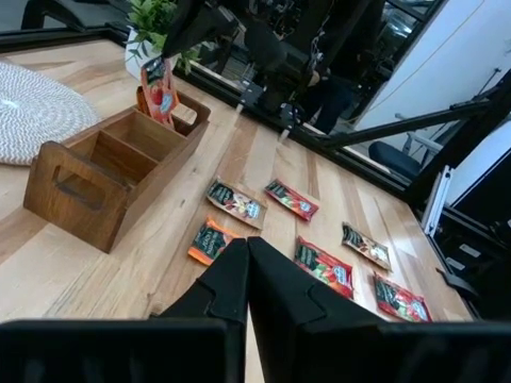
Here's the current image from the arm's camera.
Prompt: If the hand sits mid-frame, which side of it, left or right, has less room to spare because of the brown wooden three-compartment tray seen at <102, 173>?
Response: left

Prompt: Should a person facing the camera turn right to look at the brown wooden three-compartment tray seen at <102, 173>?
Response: yes

